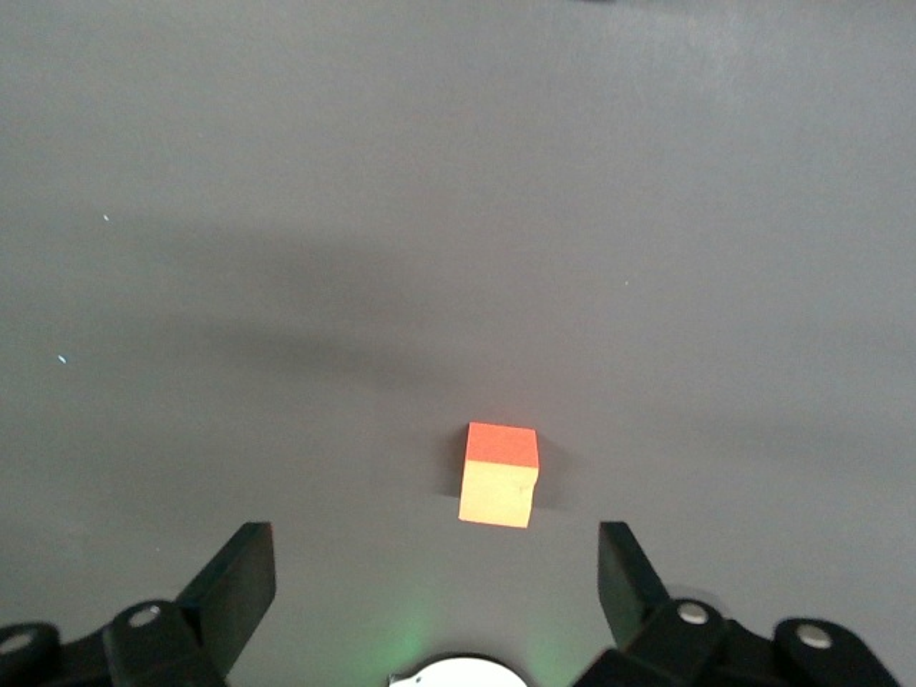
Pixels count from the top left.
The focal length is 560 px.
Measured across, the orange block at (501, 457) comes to 6.0 cm.
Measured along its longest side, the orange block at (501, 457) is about 8.5 cm.
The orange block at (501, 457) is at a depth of 46.1 cm.
